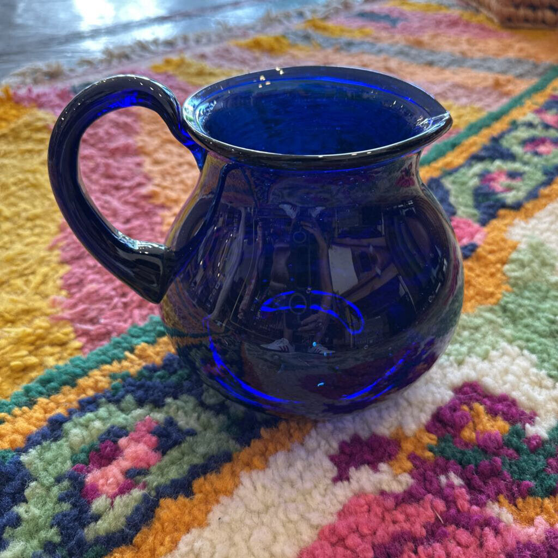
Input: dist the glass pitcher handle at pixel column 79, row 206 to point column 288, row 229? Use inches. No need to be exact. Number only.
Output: 4
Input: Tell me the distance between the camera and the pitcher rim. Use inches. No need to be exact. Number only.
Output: 13
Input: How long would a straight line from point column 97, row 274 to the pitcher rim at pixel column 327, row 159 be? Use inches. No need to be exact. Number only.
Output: 10
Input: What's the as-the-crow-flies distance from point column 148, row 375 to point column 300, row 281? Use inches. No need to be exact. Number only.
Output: 5
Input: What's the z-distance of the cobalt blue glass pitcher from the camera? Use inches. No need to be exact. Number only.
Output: 14
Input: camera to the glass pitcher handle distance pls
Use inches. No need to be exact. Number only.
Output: 16
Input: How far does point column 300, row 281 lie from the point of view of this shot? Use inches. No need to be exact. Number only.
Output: 14
